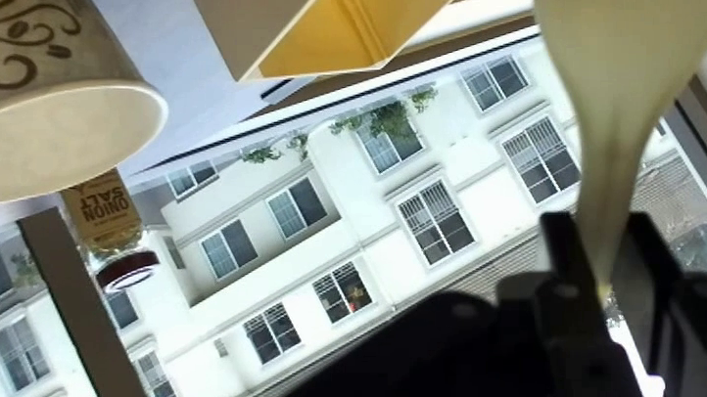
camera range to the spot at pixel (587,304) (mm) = 119
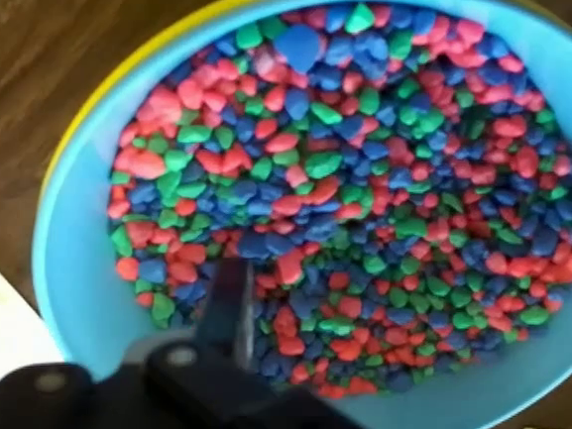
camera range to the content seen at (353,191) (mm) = 219
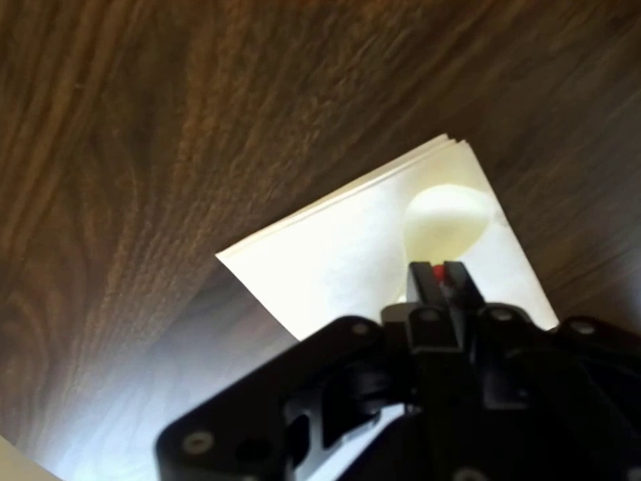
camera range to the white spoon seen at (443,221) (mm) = 208
